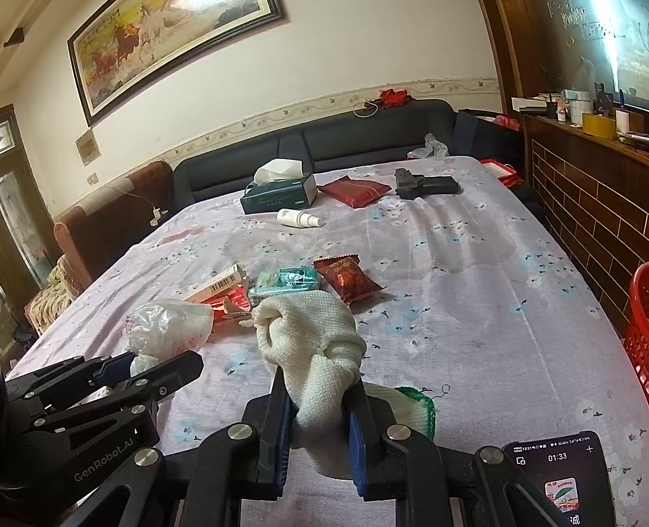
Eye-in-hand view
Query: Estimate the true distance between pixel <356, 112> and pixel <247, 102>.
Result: Around 0.72 meters.
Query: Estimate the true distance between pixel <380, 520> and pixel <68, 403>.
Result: Around 0.20 meters.
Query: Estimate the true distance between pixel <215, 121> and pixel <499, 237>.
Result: Around 2.01 meters.
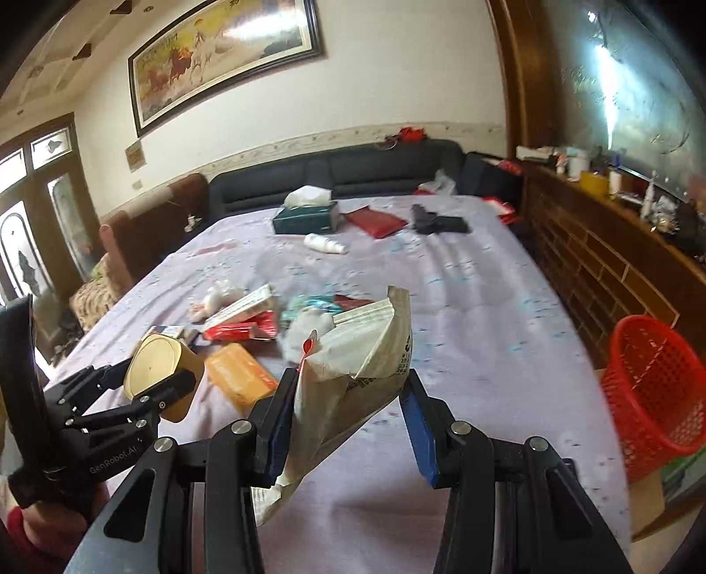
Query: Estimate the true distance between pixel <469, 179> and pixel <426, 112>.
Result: Around 0.62 meters.
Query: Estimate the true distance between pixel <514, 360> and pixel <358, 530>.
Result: Around 0.22 meters.
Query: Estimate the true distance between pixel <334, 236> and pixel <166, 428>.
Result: Around 0.47 meters.
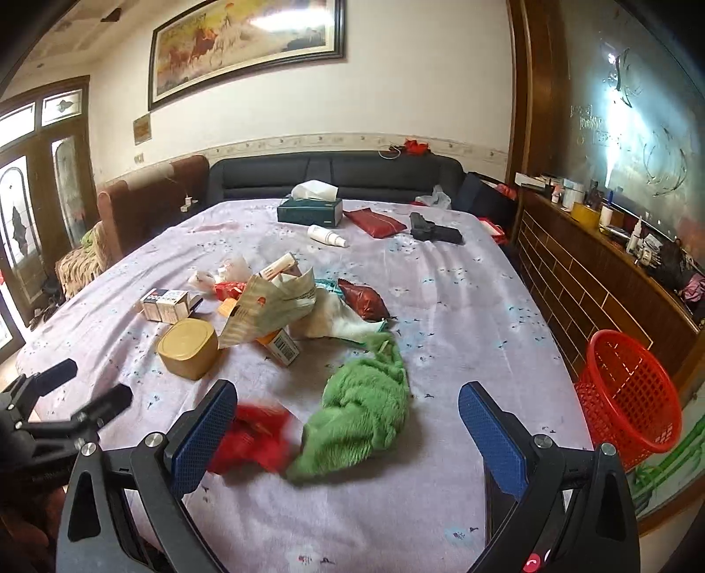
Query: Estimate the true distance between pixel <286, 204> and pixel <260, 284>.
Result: Around 0.47 meters.
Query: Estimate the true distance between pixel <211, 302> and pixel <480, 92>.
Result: Around 1.98 meters.
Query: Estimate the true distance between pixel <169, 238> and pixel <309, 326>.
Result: Around 0.57 meters.
